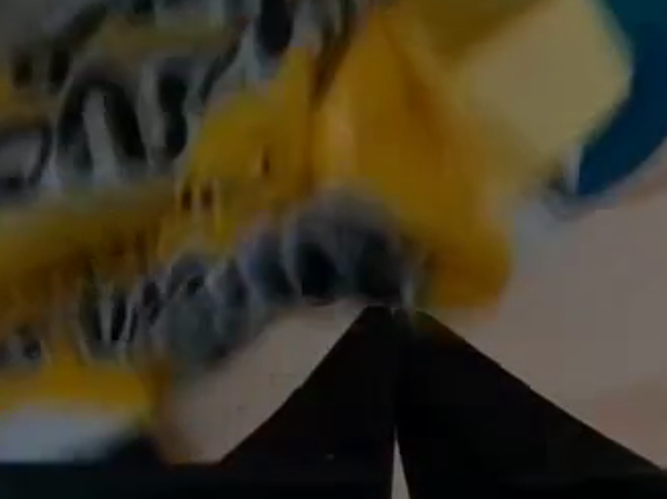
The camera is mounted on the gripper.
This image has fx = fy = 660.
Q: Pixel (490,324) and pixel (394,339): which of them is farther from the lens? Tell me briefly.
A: Pixel (490,324), I'd say.
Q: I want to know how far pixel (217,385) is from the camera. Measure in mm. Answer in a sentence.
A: I'd say 187 millimetres.
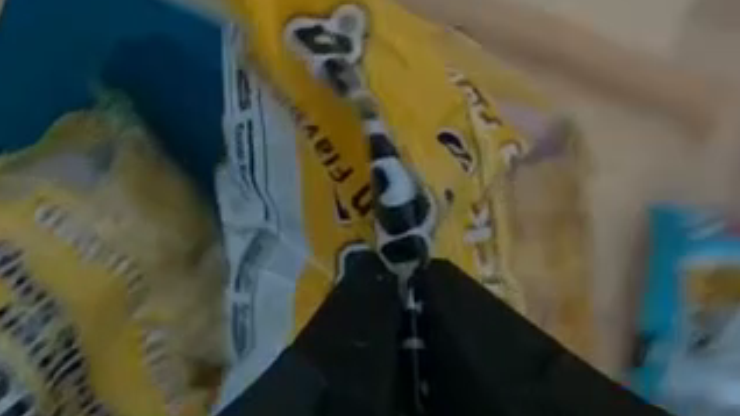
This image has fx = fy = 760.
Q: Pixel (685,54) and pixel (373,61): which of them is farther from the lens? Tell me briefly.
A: Pixel (685,54), I'd say.
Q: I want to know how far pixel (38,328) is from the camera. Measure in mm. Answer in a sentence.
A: I'd say 193 millimetres.
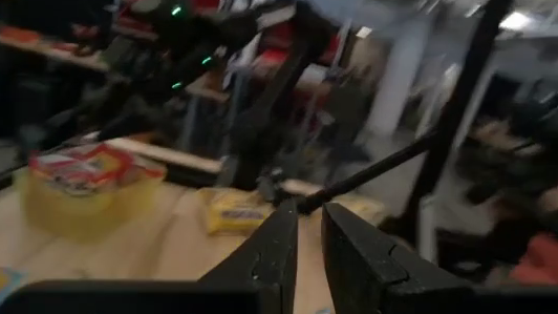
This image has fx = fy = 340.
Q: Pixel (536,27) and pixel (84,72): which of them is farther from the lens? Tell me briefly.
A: Pixel (536,27), I'd say.
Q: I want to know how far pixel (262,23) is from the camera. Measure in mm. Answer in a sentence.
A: I'd say 579 millimetres.
